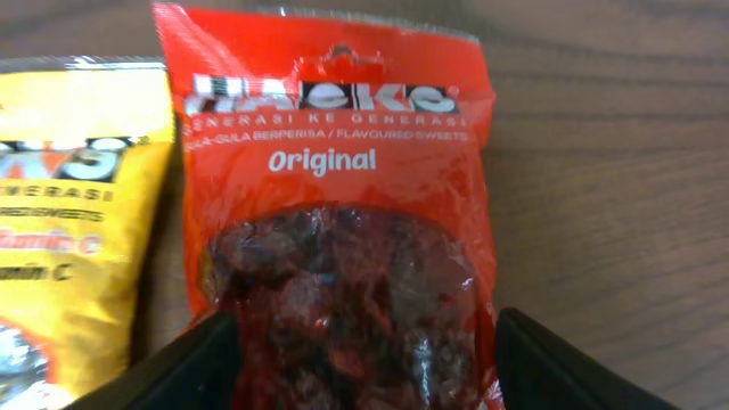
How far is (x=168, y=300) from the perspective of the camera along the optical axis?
0.402ft

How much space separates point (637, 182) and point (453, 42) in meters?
0.091

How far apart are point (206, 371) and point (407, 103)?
0.304 feet

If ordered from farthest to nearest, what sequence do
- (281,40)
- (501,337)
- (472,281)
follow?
(281,40)
(472,281)
(501,337)

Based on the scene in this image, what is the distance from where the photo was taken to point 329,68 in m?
0.122

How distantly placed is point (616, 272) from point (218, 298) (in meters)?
0.137

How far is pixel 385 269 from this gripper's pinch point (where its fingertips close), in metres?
0.019

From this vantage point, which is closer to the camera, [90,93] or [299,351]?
[299,351]

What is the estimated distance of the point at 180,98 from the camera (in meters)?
0.117

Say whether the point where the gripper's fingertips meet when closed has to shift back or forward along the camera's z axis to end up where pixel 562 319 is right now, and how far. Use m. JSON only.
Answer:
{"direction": "forward", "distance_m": 0.034}

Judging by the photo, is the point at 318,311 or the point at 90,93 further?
the point at 90,93

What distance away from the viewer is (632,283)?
134 millimetres

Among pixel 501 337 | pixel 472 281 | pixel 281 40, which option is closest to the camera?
pixel 501 337

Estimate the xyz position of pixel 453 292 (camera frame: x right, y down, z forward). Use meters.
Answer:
(0.024, 0.023, 0.096)

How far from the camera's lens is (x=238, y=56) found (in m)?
0.116

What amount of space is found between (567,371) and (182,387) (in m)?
0.064

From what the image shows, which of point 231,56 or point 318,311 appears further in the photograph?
point 231,56

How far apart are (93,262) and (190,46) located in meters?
0.070

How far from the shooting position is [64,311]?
0.094 meters

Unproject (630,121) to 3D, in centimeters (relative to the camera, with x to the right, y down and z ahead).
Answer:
(11.2, -3.4, 15.2)

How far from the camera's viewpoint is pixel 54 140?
0.367 ft

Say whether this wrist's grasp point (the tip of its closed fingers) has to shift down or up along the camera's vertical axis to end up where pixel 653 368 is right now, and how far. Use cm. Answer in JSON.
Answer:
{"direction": "down", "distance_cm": 2.2}

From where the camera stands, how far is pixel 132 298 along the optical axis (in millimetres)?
110

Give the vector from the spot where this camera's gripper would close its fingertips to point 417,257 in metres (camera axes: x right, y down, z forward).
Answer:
(0.015, -0.020, 0.002)

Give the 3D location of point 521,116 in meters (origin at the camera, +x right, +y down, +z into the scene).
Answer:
(0.065, -0.035, 0.150)

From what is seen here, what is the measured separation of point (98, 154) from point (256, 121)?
0.050m

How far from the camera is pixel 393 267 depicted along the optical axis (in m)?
0.095
